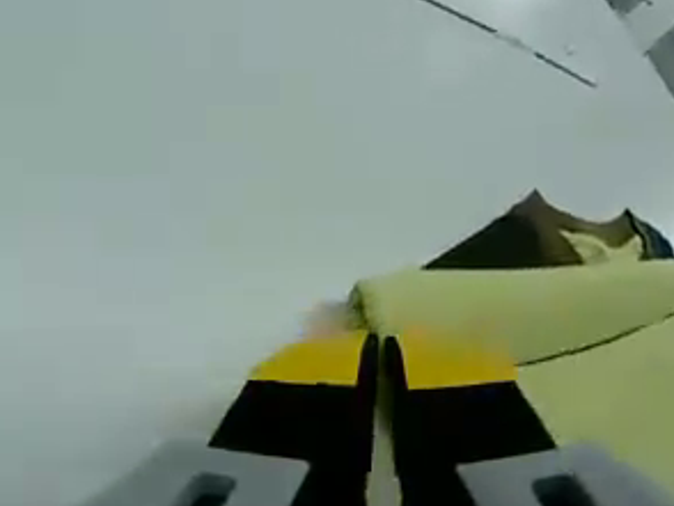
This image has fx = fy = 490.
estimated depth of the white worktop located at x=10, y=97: 115 millimeters
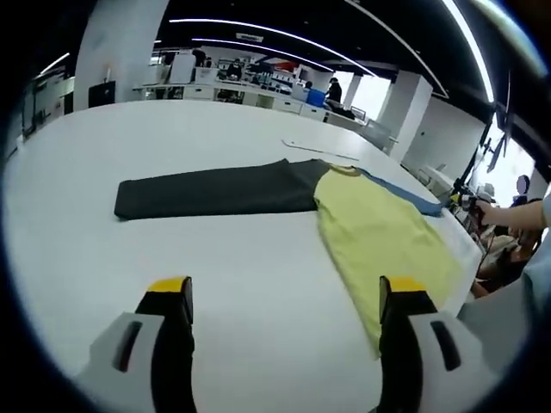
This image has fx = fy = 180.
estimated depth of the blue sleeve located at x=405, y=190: 527 millimeters
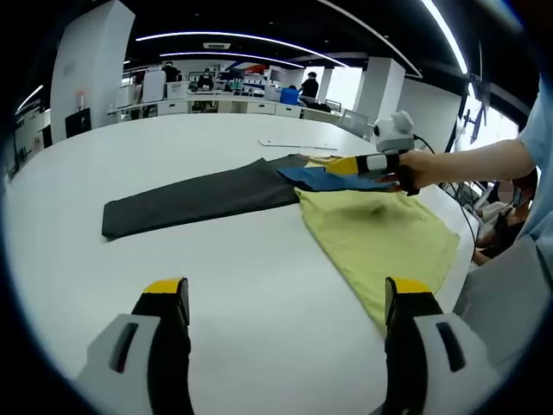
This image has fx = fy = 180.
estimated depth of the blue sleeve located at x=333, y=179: 376 millimeters
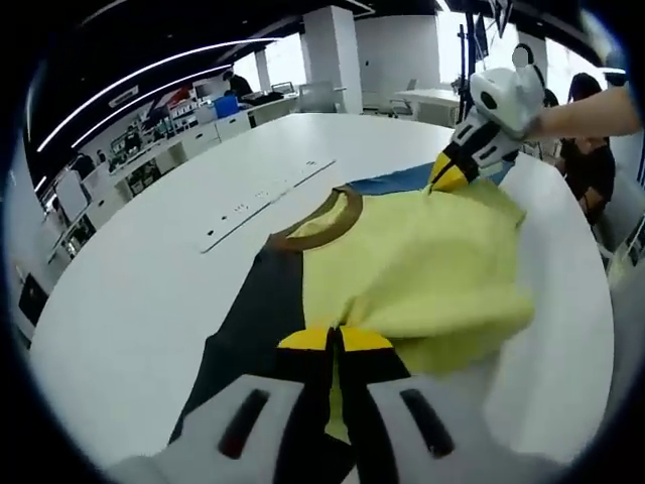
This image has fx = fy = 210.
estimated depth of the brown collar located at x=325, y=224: 246 millimeters
